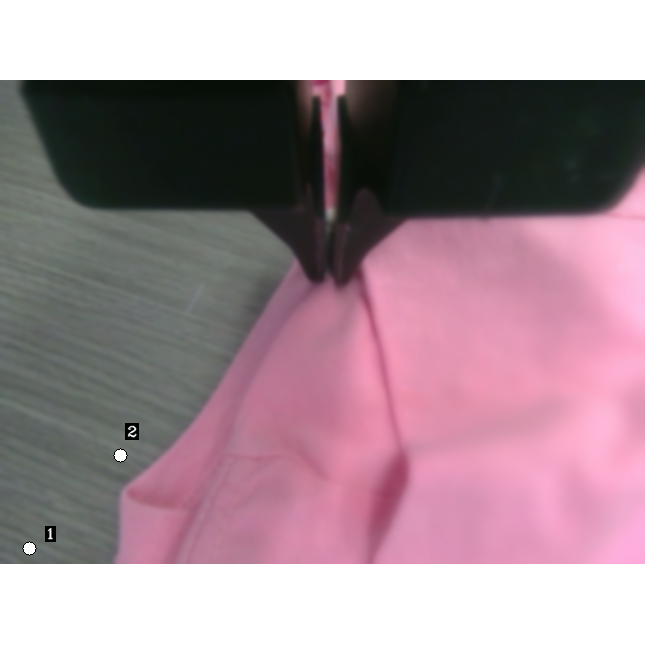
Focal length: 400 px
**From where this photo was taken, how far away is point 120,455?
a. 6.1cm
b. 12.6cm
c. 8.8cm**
b

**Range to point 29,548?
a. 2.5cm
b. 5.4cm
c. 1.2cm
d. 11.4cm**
d

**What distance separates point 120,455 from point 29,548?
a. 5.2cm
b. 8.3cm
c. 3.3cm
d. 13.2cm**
c

